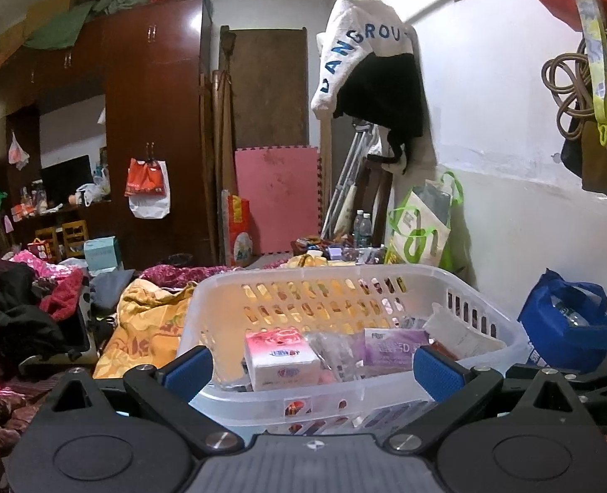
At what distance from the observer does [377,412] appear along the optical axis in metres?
0.193

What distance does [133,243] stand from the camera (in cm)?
221.2

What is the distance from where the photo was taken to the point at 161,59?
184.2 centimetres

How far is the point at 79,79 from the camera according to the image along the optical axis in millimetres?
1737

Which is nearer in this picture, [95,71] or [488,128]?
[488,128]

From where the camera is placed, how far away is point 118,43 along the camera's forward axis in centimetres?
171.0

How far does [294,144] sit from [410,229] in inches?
77.72

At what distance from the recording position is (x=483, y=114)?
0.833m

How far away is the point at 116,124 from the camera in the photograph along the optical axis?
6.347ft

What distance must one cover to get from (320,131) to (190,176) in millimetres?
1257

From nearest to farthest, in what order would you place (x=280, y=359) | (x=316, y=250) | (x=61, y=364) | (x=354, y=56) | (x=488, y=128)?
(x=280, y=359) < (x=61, y=364) < (x=488, y=128) < (x=354, y=56) < (x=316, y=250)

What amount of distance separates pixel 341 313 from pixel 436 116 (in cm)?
108.7

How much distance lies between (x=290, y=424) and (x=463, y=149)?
42.84 inches

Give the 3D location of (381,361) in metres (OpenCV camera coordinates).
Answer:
(0.066, 0.096, 0.245)

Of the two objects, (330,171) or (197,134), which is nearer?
(197,134)

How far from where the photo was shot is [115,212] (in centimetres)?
212.6

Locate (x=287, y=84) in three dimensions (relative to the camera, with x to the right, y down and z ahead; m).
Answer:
(-0.155, -1.467, 2.542)

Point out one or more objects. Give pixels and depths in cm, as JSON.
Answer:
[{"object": "purple packet", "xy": [395, 347], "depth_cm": 25.3}, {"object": "basket", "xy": [354, 403], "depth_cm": 16.7}, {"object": "pink tissue pack", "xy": [279, 359], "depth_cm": 23.5}]
